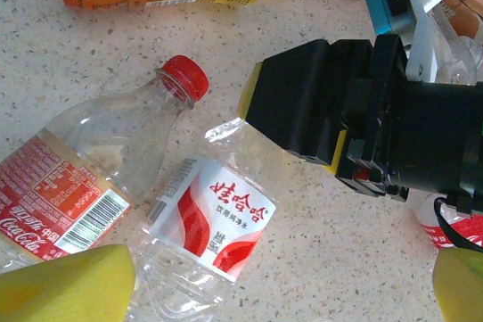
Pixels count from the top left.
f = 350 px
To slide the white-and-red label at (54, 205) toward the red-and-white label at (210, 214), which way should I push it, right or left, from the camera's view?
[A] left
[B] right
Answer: B
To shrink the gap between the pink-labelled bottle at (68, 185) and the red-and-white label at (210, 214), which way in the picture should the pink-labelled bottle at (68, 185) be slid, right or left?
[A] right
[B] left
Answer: A
